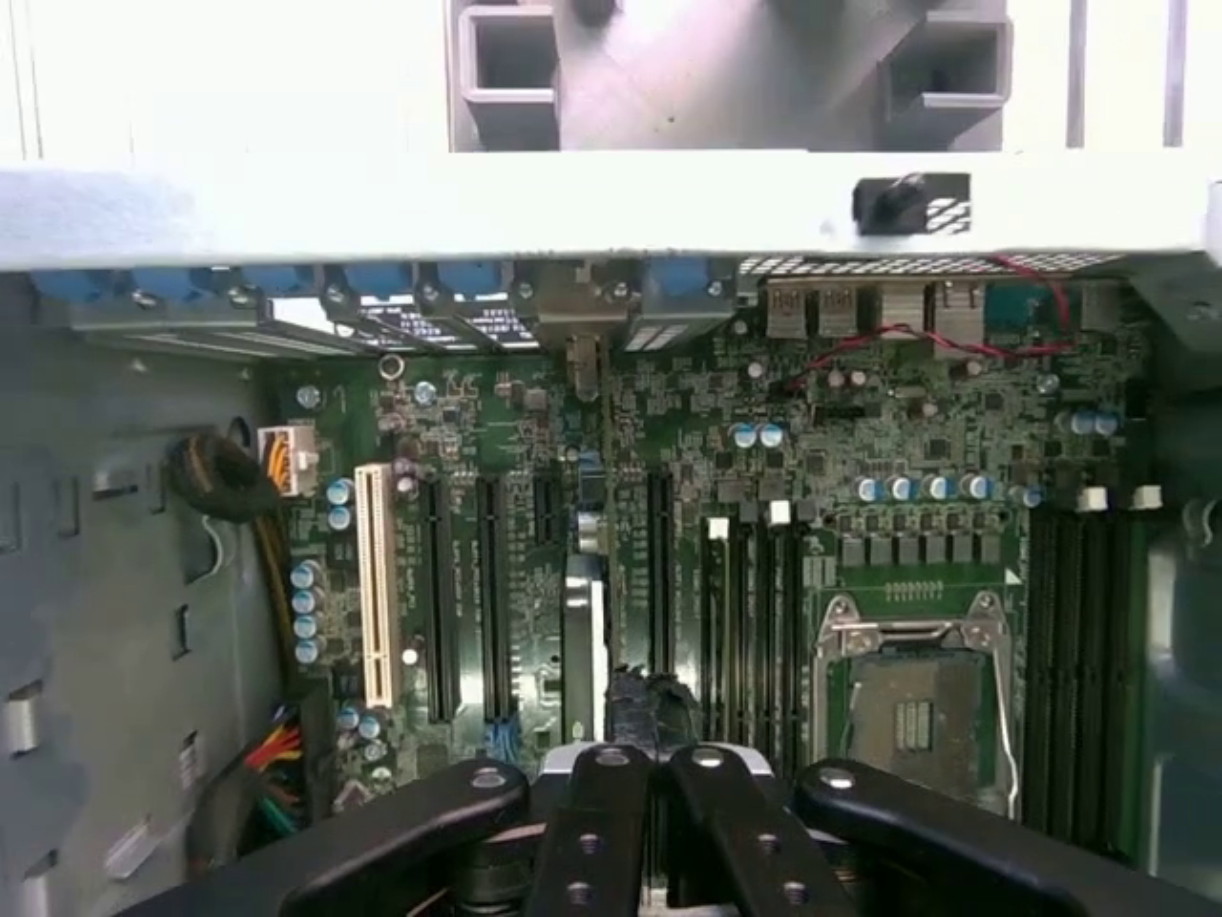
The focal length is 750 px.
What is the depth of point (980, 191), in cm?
12.3
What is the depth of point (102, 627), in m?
0.181
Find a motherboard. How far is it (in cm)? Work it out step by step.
Position in the image: (783, 516)
Edges: (293, 542), (1116, 551)
Size in the image = sqrt((1116 - 293)^2 + (551 - 542)^2) = 823 px
Real size ≈ 30.5 cm
Depth = focal length * real size / size in the image = 750 * 30.5 / 823 = 27.8 cm
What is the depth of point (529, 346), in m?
0.267
